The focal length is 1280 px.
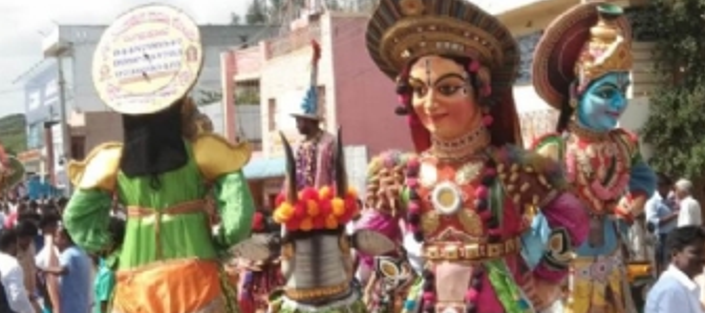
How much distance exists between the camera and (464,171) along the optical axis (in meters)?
6.00

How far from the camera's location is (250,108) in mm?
39618

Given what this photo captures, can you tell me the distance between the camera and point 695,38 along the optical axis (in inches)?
790

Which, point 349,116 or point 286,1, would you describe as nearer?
point 349,116

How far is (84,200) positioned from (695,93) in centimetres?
1507

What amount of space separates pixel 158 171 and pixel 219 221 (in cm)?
40

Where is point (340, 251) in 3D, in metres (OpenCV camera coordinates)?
(-0.04, 0.36, 4.97)

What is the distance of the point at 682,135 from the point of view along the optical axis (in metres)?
20.1

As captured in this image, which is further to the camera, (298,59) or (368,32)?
(298,59)

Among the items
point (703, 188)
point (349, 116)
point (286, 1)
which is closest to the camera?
point (703, 188)

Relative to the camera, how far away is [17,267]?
8.92 m

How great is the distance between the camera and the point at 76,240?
21.6 ft

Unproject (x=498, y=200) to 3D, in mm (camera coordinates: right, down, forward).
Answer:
(674, 204, 5911)

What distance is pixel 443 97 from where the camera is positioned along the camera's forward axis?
6.00 metres

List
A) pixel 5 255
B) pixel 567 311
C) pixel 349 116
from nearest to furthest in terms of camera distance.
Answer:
pixel 567 311, pixel 5 255, pixel 349 116

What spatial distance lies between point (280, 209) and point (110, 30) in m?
2.44

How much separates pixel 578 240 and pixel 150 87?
2.29 m

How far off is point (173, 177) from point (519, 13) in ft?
61.1

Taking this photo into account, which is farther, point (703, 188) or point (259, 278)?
point (703, 188)

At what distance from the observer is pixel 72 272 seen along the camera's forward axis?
9.84 meters

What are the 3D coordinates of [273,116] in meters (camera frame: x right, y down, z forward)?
(-1.95, -0.99, 31.97)

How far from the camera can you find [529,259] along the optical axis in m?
5.99

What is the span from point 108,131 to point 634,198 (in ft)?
128
